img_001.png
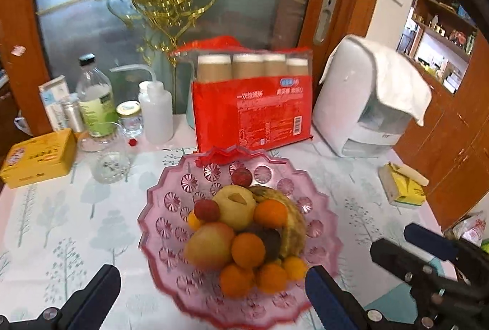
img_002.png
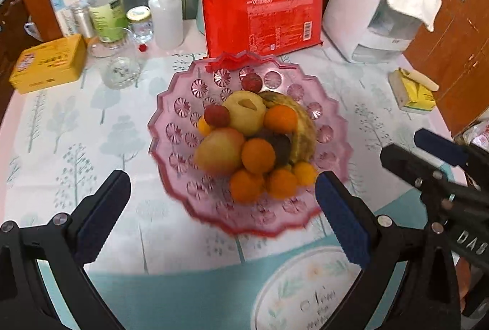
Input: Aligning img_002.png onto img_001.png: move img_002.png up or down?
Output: down
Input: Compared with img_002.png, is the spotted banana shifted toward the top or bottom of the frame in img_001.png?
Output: bottom
